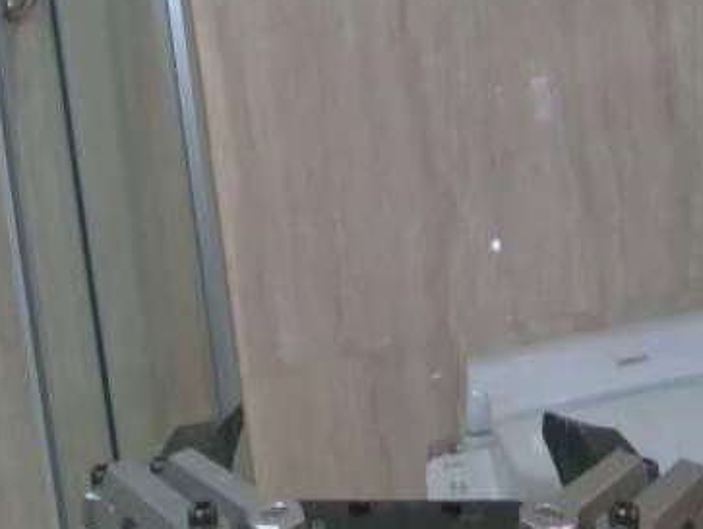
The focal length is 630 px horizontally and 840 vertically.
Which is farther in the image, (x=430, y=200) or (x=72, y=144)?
(x=430, y=200)

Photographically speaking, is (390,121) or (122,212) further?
(390,121)

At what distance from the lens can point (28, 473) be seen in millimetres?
1142

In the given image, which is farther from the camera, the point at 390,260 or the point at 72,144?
the point at 390,260

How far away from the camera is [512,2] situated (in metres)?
1.026

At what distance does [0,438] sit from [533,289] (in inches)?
38.25

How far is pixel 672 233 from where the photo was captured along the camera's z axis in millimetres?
1046

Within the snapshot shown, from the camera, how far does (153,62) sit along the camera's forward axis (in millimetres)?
1027

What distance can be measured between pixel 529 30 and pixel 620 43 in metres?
0.153

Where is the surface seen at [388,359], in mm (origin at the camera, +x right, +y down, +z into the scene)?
(60, 122, 1094)

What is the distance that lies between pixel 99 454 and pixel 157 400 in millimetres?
186

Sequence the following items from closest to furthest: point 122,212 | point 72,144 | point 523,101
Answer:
1. point 72,144
2. point 122,212
3. point 523,101

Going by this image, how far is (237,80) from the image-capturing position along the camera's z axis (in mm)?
1081

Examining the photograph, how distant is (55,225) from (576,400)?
25.99 inches

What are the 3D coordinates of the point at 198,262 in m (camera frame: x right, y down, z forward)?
(-0.264, -0.004, 1.078)

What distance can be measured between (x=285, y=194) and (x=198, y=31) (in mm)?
259

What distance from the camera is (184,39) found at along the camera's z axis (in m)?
1.051

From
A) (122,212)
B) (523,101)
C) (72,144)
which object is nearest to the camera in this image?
(72,144)

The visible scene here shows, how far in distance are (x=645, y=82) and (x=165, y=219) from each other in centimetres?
81.4

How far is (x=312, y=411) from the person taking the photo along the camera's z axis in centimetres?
111.5

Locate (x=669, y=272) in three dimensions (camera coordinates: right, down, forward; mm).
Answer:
(538, 9, 1051)

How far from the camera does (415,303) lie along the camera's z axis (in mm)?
1085

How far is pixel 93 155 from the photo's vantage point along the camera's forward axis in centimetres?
83.6
